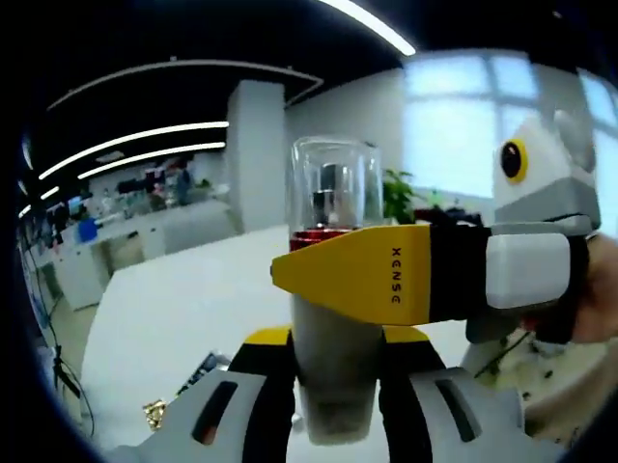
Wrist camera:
How far away from the viewer does the spot at pixel 276,89 sit? Use meters. A rough figure will do. Number only. -> 2.3
How far from the camera would you say the spot at pixel 216,250 is? Use meters. A rough figure will do. Number only. -> 0.9
The spot at pixel 389,115 and the spot at pixel 292,129: which of them is farther from the lens? -> spot at pixel 292,129
